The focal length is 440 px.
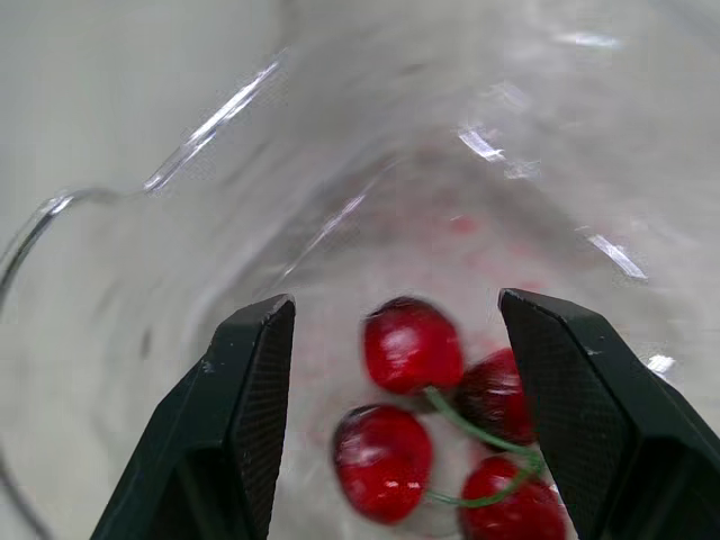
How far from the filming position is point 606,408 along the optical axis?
0.063 m

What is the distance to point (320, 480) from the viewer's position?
144 millimetres

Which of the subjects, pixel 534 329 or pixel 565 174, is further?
pixel 565 174

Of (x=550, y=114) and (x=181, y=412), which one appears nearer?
(x=181, y=412)

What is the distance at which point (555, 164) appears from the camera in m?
0.152

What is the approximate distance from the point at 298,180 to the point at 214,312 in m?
0.055

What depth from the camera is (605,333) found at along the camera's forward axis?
72mm

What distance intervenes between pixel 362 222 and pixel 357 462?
3.10 inches

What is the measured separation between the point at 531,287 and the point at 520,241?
1.7 cm

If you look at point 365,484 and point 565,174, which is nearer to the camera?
point 365,484

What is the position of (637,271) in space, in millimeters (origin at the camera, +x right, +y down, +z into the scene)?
(93, 0, 147)

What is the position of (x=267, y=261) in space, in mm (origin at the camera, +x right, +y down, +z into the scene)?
(-33, -4, 155)

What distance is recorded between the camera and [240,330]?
75 mm

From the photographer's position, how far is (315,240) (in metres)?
0.156

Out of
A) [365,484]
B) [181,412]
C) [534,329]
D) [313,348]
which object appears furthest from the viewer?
[313,348]

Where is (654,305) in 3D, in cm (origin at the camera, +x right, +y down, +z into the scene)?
(9.7, 1.1, 14.5)

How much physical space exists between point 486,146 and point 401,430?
100 mm

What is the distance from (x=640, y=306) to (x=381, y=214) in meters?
0.092

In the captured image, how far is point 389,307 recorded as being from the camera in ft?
0.468

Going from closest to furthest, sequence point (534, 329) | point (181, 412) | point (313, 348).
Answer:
1. point (181, 412)
2. point (534, 329)
3. point (313, 348)

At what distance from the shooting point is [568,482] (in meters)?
0.074

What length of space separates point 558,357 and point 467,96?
0.367 feet

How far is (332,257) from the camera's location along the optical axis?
0.156 meters
